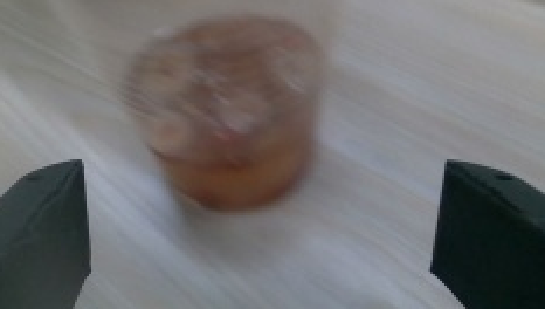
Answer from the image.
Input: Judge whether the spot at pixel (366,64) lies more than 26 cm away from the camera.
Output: No.
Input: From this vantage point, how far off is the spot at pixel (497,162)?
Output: Maybe 16.5 cm.
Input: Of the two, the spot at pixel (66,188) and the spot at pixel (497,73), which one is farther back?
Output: The spot at pixel (497,73).
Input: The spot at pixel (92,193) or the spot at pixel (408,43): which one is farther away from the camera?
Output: The spot at pixel (408,43) is deeper.
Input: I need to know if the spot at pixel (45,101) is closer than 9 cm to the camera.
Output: No.
